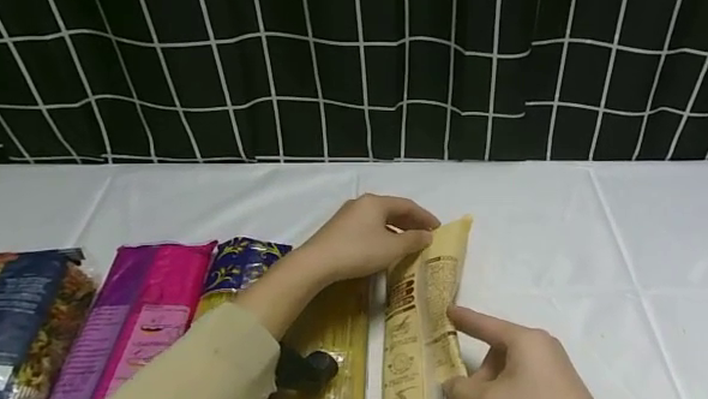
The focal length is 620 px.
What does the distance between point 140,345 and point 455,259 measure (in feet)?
0.898

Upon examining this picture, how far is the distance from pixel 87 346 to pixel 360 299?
226 mm

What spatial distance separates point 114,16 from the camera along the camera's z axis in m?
0.643

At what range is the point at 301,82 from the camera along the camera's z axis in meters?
0.702

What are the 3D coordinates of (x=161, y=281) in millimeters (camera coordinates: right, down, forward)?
(-170, 81, 598)

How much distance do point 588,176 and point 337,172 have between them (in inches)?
11.64

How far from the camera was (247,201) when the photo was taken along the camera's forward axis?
715mm

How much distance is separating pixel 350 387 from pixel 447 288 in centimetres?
11.5

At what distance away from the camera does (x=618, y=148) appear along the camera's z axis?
70.9 cm

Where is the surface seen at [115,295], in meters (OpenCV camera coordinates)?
(-0.207, 0.093, 0.591)

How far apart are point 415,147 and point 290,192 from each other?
6.15 inches

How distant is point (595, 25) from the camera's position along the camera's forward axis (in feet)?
2.058

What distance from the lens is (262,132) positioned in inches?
29.39

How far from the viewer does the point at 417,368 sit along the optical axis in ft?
1.607

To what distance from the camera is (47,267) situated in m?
0.578

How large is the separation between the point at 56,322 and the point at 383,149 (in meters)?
0.377

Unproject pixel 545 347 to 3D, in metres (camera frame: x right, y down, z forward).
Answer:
(0.127, 0.109, 0.406)

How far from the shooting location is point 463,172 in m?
0.726
